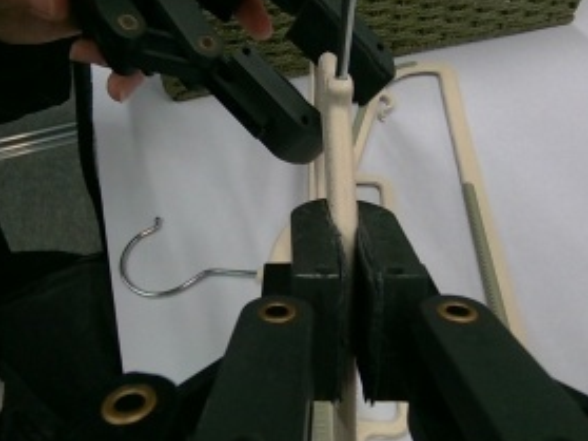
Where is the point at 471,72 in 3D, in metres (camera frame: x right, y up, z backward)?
(0.144, 0.120, -0.367)

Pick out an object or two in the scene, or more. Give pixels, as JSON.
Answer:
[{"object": "cream hanger", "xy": [338, 138]}]

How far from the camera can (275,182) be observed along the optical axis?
29.1 cm

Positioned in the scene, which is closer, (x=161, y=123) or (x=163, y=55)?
(x=163, y=55)

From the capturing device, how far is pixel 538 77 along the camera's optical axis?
363mm

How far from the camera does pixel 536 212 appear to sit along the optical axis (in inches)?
10.79

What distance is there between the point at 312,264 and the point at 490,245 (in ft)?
0.662

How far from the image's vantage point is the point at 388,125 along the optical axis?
326mm

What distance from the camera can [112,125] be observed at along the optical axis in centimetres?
32.8

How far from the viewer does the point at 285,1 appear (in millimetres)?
176

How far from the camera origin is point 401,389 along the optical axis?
83 mm

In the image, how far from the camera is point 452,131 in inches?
12.49

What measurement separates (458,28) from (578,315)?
10.08 inches

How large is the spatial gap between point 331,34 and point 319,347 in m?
0.121

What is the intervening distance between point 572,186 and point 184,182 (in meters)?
0.246

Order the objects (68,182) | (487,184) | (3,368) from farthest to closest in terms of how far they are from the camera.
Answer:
1. (68,182)
2. (3,368)
3. (487,184)

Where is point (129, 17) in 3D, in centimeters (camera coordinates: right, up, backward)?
(-4.6, 5.7, -12.8)

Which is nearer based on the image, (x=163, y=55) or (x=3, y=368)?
(x=163, y=55)
